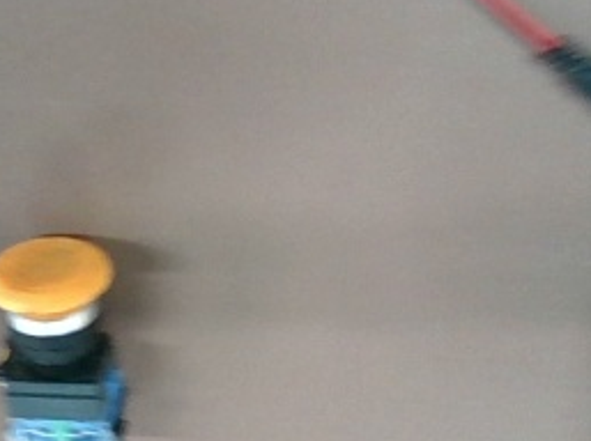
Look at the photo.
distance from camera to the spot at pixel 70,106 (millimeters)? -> ~265 millimeters
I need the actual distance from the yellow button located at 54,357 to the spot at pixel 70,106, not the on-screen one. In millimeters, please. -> ~78 millimeters
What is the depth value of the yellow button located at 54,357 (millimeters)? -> ~270 millimeters
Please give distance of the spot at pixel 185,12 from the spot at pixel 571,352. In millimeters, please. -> ~165 millimeters
